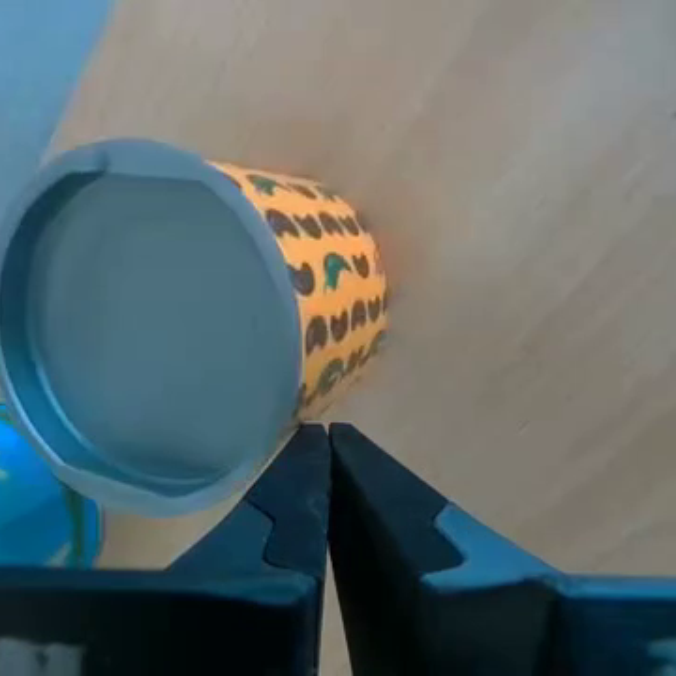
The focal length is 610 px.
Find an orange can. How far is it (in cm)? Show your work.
Position in the image: (196, 320)
Opposite edges: (138, 511), (223, 164)
Apparent size = sqrt((223 - 138)^2 + (511 - 164)^2) = 357 px
Actual size: about 6.7 cm
Distance from the camera = focal length * actual size / apparent size = 610 * 6.7 / 357 = 11.4 cm
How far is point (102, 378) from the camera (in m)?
0.125
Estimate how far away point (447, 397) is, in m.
0.137
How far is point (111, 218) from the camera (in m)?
0.115
